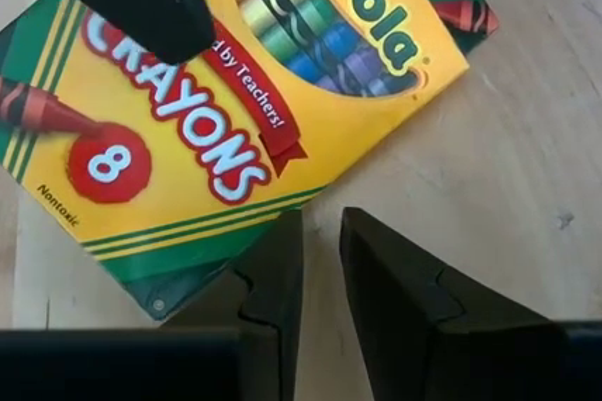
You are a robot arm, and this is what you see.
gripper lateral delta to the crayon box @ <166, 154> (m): left by 0.038
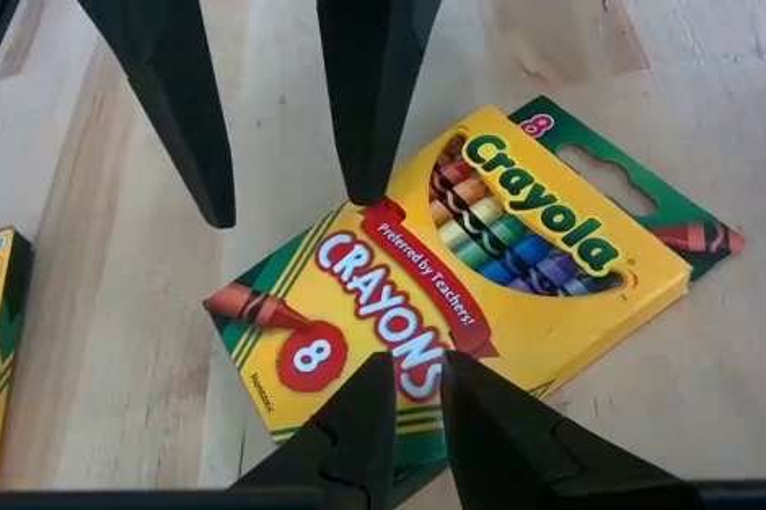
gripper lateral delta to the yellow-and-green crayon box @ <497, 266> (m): right by 0.017
